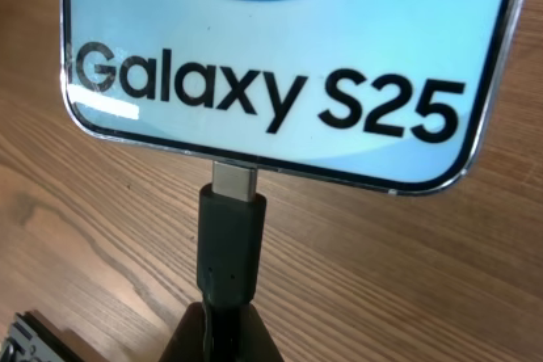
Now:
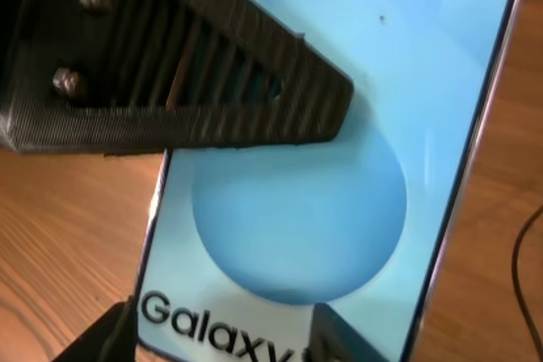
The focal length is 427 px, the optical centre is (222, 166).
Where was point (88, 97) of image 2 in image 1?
out of view
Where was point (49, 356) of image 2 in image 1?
[92, 246]
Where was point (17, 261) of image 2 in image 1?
[47, 162]
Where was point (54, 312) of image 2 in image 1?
[90, 205]
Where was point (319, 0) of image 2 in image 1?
out of view
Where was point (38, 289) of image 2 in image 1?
[71, 185]
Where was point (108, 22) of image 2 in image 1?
out of view
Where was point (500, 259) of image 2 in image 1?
out of view
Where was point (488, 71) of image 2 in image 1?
out of view
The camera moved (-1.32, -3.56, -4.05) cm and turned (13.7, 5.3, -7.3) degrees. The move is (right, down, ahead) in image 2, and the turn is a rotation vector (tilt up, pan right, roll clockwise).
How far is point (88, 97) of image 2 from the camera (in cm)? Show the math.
Same point in image 1: out of view, so can't triangulate
Depth ≈ 10.1 cm
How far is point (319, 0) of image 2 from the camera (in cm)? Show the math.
Same point in image 1: out of view, so can't triangulate
Depth ≈ 10.2 cm
